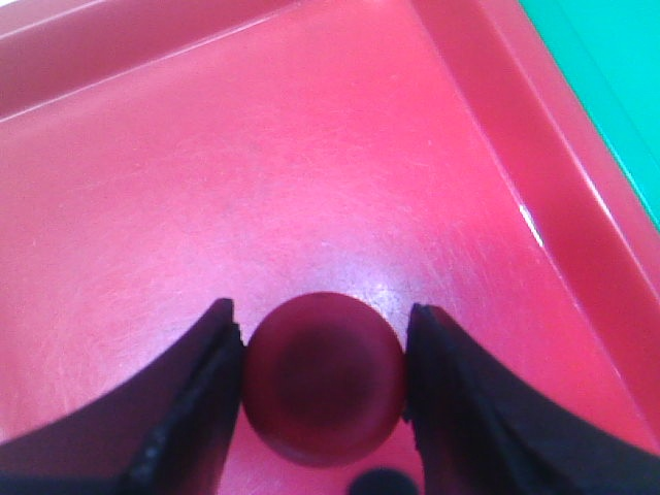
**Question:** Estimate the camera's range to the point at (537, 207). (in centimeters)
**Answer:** 20.1 cm

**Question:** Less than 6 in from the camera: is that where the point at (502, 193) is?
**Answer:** no

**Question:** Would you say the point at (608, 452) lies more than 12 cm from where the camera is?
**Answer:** no

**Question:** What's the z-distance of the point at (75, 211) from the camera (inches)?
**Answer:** 7.8 in

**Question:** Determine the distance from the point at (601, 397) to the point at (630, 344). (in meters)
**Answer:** 0.023 m

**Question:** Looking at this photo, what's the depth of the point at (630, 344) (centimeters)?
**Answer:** 18.5 cm

